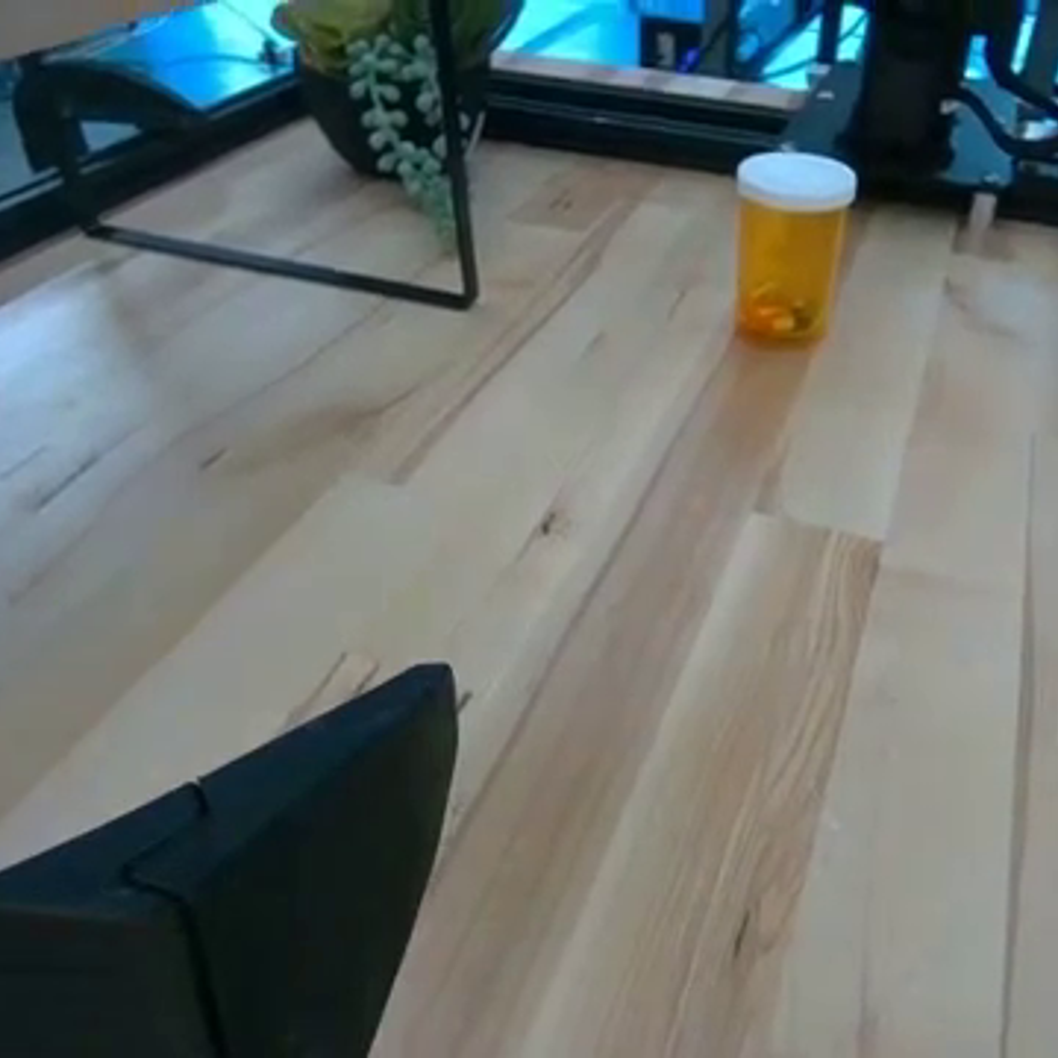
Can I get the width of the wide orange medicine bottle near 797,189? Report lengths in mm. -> 39 mm
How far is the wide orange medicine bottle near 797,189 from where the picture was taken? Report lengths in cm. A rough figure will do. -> 36 cm
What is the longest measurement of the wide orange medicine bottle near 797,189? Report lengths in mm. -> 73 mm
